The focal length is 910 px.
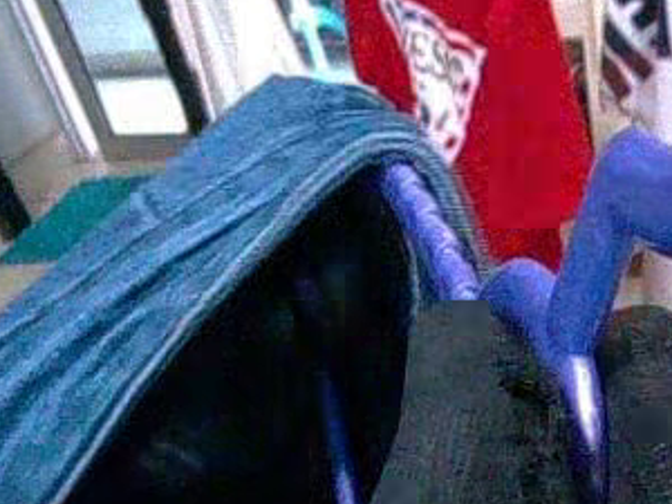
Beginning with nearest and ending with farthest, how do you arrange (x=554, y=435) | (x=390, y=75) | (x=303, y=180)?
1. (x=554, y=435)
2. (x=303, y=180)
3. (x=390, y=75)

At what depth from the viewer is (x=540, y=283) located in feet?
0.285

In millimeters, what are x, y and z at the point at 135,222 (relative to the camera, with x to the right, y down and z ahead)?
(-36, -5, 174)

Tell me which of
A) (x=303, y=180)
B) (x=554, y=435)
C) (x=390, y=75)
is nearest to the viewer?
(x=554, y=435)

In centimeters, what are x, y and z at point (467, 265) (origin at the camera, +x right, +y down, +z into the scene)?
(1.9, 0.2, 12.9)

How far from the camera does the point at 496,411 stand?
0.070 m

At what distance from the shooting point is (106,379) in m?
0.149

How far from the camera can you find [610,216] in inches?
2.54

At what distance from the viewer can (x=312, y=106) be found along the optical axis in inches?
6.61

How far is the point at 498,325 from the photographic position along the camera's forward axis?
0.271ft

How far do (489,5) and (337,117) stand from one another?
500 millimetres

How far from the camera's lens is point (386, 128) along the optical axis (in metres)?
0.147

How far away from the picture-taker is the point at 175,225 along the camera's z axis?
16.5 cm

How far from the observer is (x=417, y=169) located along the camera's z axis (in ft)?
0.475

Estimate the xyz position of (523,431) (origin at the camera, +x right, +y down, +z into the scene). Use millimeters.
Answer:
(14, 13, 67)

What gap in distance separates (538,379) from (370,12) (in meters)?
0.802

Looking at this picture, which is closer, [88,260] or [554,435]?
[554,435]

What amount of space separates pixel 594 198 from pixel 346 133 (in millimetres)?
87

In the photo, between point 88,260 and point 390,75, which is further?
point 390,75

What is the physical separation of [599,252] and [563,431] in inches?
0.57

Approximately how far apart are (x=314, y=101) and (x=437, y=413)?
107mm

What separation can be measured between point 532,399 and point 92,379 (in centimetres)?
9.7

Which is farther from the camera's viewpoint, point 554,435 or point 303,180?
point 303,180
